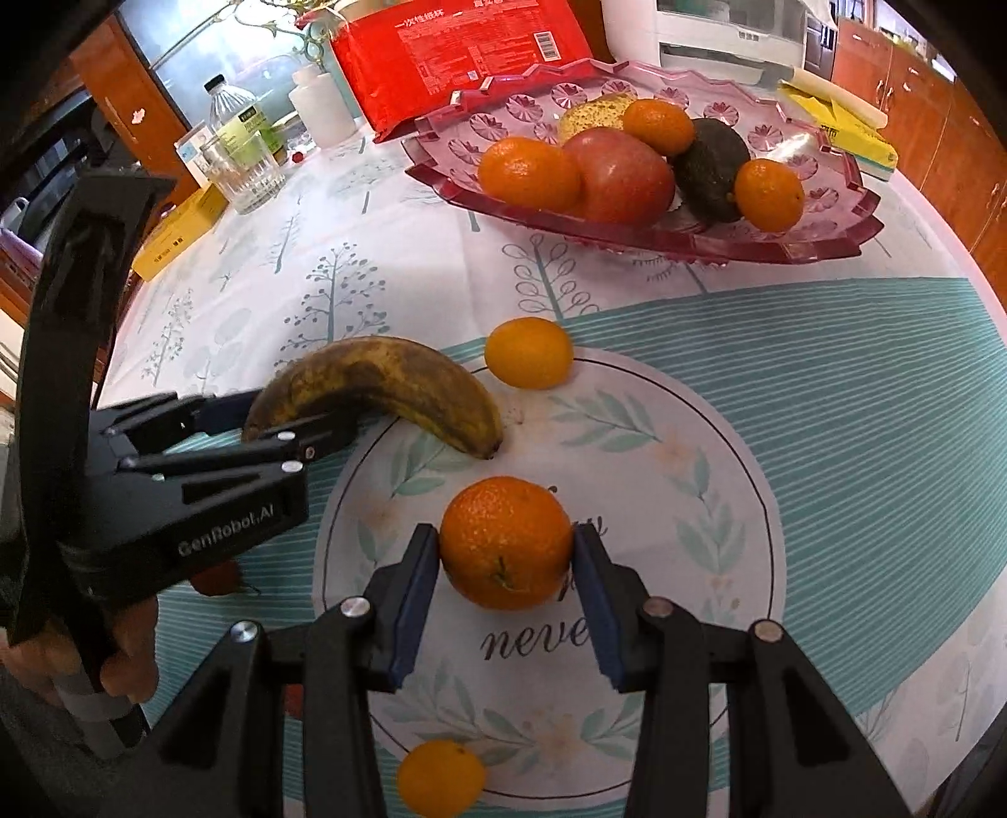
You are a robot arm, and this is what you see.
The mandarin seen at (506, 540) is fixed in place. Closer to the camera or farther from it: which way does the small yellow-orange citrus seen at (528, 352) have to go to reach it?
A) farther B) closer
B
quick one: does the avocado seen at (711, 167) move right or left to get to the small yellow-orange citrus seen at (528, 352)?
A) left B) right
A
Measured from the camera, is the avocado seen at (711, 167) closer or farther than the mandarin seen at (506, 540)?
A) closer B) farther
B
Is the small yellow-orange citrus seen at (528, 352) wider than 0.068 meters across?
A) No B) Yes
A
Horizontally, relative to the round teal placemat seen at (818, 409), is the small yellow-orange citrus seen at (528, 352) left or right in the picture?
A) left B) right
A
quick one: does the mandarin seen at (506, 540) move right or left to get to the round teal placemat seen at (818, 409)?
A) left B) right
B
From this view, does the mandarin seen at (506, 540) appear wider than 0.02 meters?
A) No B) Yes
B
